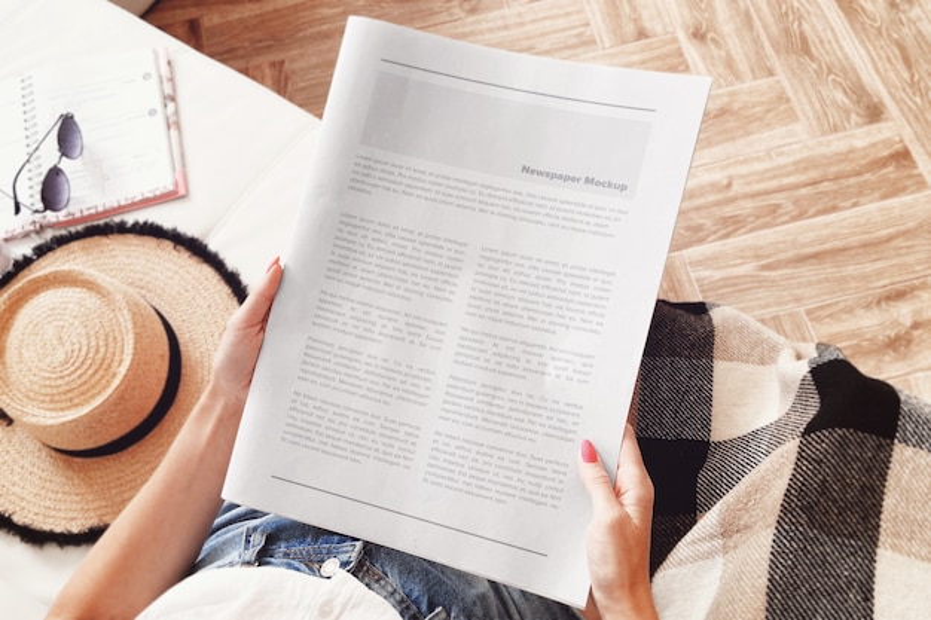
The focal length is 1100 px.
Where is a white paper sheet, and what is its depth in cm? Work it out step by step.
Position in the image: (466, 299)
Endpoints: (390, 544), (542, 58)
Size in the image = √((542 - 390)² + (544 - 58)²) = 509 px
Physical size ≈ 44.2 cm
Depth = focal length × physical size / size in the image = 1100 × 44.2 / 509 = 95.5 cm
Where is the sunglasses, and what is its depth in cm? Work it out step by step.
Position in the image: (55, 173)
Endpoints: (36, 211), (73, 115)
Size in the image = √((73 - 36)² + (211 - 115)²) = 103 px
Physical size ≈ 11.9 cm
Depth = focal length × physical size / size in the image = 1100 × 11.9 / 103 = 127.1 cm
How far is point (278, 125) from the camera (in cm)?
126.6
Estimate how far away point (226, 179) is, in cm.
126.4
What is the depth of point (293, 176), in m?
1.248
